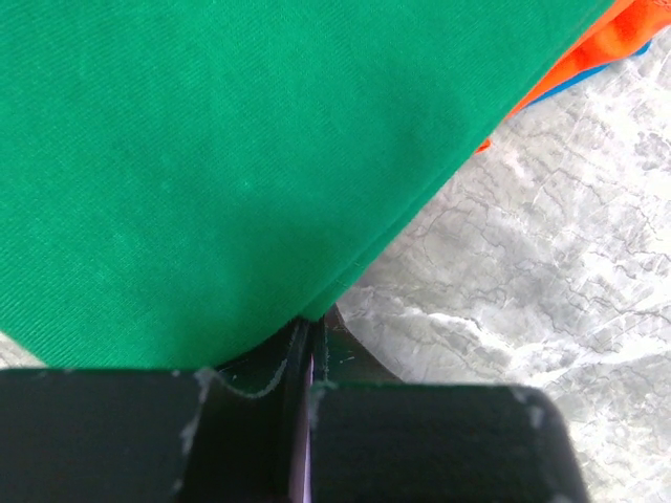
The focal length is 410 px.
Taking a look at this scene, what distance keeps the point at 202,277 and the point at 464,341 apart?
0.119 meters

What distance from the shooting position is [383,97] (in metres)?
0.082

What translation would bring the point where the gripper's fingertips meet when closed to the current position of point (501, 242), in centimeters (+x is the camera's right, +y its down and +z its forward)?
(7.2, -2.2, 1.2)

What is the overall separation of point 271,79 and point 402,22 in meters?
0.028

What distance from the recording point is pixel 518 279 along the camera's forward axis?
6.47 inches

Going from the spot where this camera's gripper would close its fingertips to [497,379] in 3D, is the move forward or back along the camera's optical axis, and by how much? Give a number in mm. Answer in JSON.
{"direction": "forward", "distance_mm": 20}

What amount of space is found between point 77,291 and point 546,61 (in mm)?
107

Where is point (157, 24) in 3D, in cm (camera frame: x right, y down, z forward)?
(-3.0, -3.9, 6.9)

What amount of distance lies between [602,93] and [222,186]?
15.7cm

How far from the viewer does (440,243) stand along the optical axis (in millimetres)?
158

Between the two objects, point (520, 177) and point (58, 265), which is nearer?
point (58, 265)

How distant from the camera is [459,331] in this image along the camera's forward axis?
164 mm

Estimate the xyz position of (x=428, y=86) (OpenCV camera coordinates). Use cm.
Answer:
(1.9, -3.4, 8.2)

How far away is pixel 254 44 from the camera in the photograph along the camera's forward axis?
0.243 feet

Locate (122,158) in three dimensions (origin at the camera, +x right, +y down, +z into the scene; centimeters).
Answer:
(-3.7, -1.7, 7.2)

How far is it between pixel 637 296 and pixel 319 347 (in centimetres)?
15.2

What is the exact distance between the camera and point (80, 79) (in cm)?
6.8

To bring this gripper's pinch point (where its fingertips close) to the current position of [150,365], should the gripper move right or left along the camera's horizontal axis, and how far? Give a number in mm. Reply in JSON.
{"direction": "left", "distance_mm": 31}

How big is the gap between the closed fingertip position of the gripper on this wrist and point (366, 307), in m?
0.021

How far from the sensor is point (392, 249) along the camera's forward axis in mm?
156

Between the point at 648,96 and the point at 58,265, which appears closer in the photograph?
the point at 58,265

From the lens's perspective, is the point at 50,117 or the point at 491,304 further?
the point at 491,304

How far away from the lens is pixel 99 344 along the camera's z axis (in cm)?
7.8

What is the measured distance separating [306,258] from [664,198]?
0.165 m

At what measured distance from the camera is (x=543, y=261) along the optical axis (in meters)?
0.165
